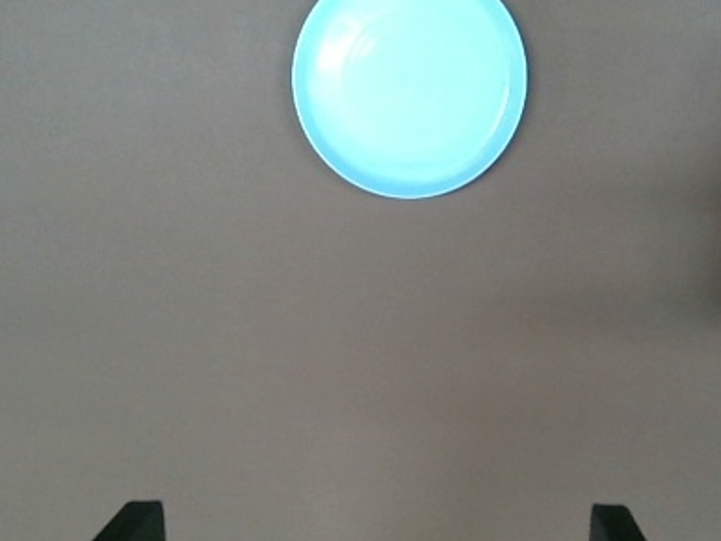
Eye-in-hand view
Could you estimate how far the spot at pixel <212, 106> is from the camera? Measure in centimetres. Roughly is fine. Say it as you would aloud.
Sixty-one centimetres.

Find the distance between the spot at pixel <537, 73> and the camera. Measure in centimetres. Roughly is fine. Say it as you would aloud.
Fifty-seven centimetres.

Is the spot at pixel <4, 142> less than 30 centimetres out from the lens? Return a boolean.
False

